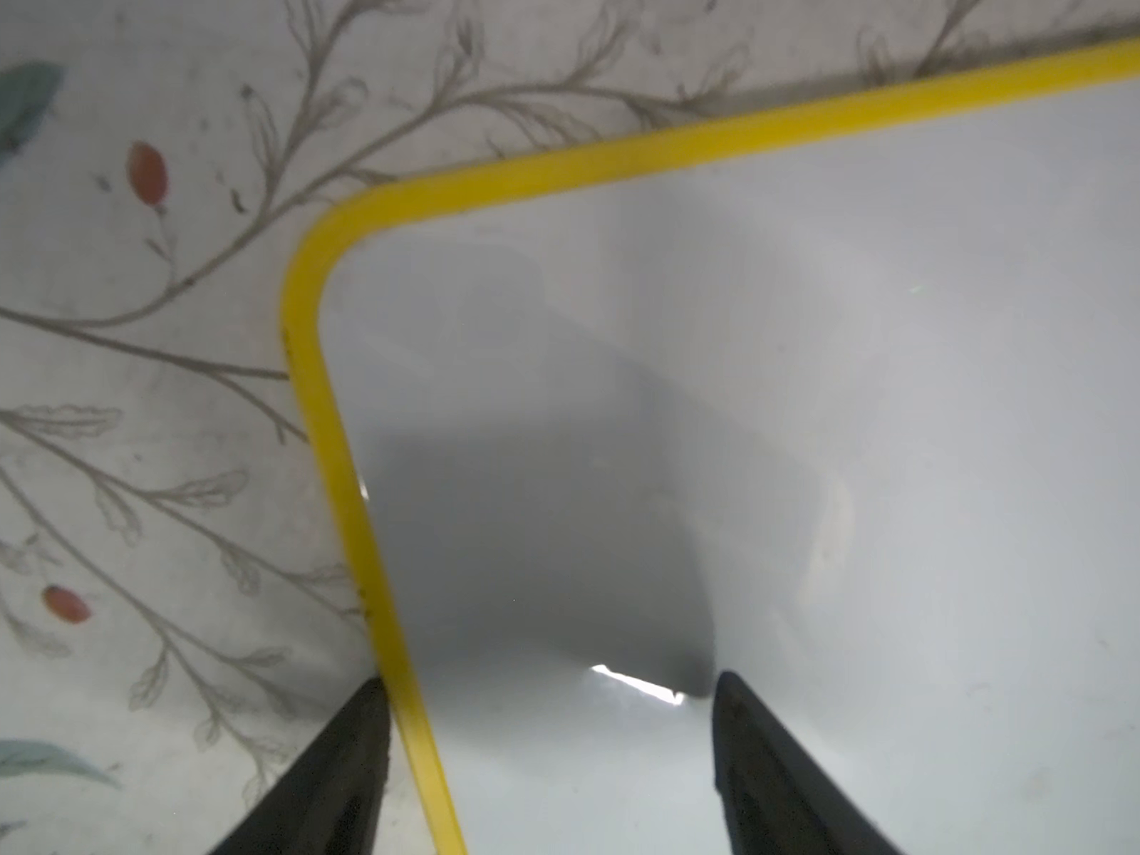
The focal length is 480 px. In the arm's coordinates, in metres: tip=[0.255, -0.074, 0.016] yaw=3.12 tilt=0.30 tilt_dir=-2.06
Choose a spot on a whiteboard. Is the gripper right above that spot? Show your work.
Whiteboard: pixel (797, 417)
Where the gripper would land: (544, 681)
Offset right in the image ≈ 0.047 m
Offset up in the image ≈ 0.052 m
Image right, in the arm's axes = (cos(yaw), sin(yaw)) = (cos(3.12), sin(3.12)) = (-1.000, 0.022)
Image up, in the arm's axes = (-sin(yaw), cos(yaw)) = (-0.022, -1.000)
Move = offset right × image right + offset up × image up = 0.047 × (-1.000, 0.022) + 0.052 × (-0.022, -1.000) = (-0.048, -0.051) m
Goal = tip + move = (0.255, -0.074) + (-0.048, -0.051) = (0.207, -0.125) m
Length of the move = √((-0.048)² + (-0.051)²) = 0.070 m
Lined up (within 0.02 m)? 0.070 ≥ 0.02, so no
